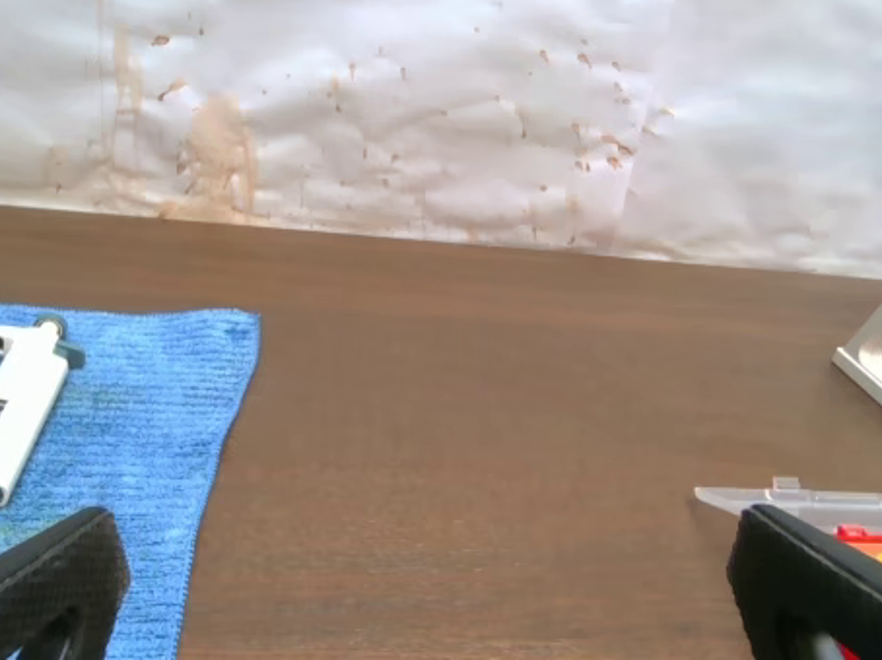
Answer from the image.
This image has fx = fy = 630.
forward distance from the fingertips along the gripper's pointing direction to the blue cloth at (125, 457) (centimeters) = 17.9
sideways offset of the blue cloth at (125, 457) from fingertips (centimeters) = left 16.2
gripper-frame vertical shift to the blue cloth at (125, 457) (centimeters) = down 13.9
